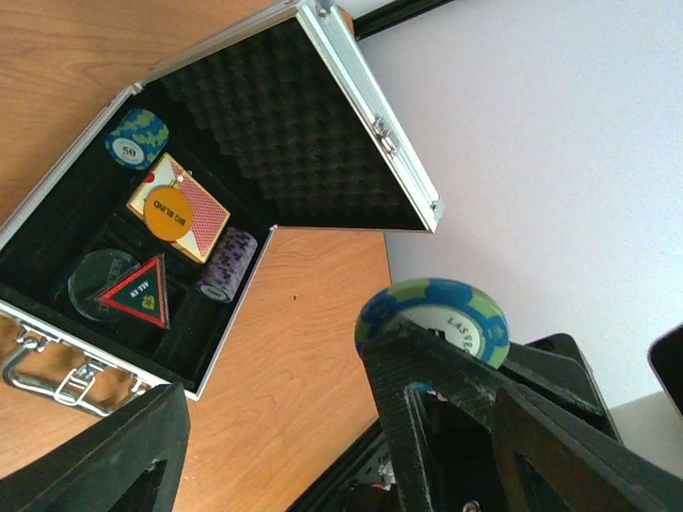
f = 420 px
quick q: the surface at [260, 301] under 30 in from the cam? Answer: yep
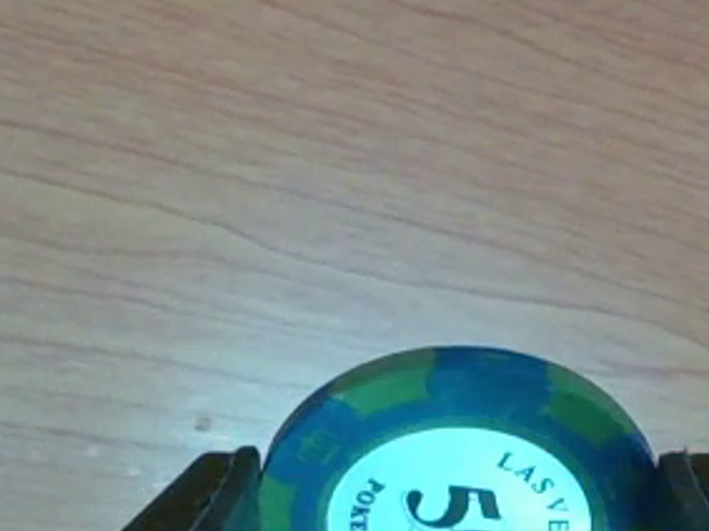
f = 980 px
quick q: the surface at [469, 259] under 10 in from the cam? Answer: yep
